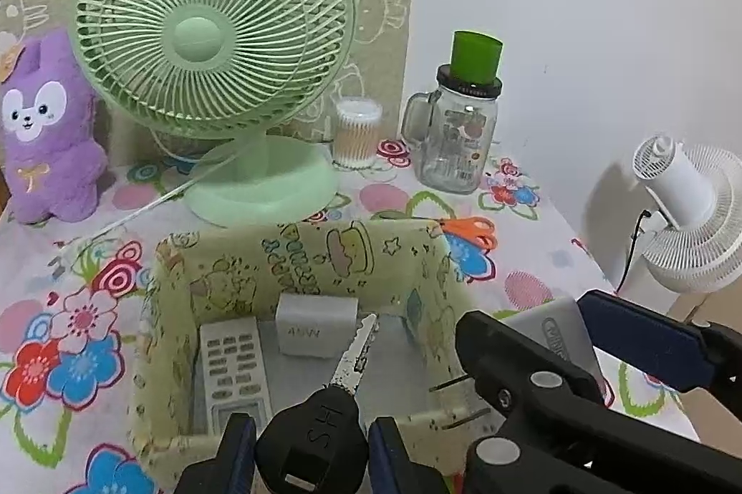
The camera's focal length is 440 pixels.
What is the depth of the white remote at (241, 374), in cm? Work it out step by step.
Real size ~ 4.5 cm
Edges: (201, 382), (265, 370)
Size in pixels = sqrt((265 - 201)**2 + (382 - 370)**2) = 65 px
Distance from the camera = focal length * real size / size in pixels = 440 * 4.5 / 65 = 30.5 cm
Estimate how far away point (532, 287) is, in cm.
39.2
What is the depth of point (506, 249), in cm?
42.5
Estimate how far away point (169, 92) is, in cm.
29.0
